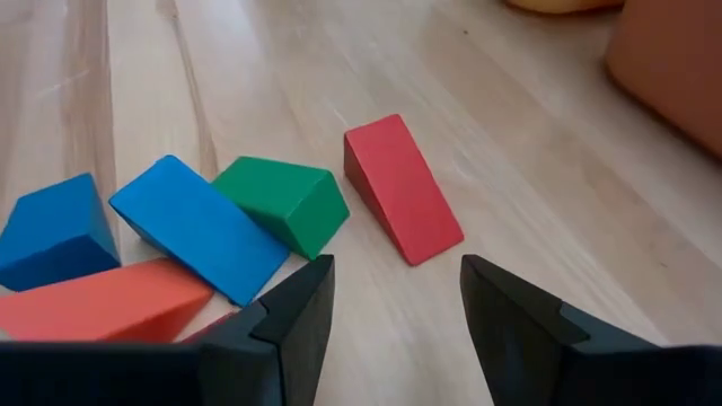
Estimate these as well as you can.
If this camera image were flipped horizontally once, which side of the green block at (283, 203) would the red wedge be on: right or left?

left

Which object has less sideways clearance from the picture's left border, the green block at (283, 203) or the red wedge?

the green block

